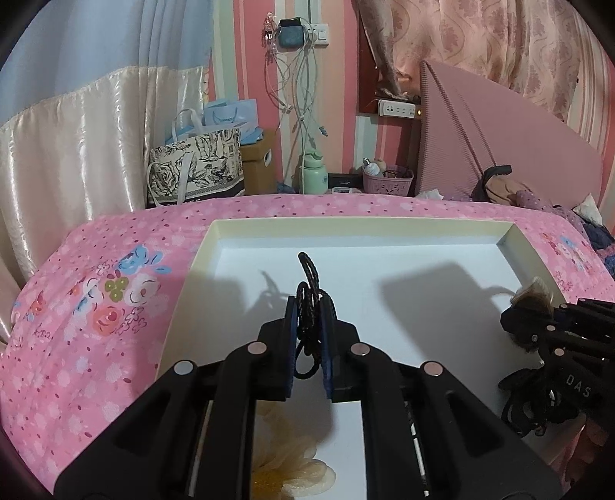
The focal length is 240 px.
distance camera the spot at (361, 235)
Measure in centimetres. 21.3 cm
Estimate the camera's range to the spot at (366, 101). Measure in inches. 29.8 in
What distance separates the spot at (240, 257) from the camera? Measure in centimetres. 21.3 cm
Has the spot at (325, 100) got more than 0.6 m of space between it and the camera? yes
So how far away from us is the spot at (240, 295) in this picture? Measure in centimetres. 18.3 cm
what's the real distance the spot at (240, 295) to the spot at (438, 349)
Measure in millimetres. 158 mm
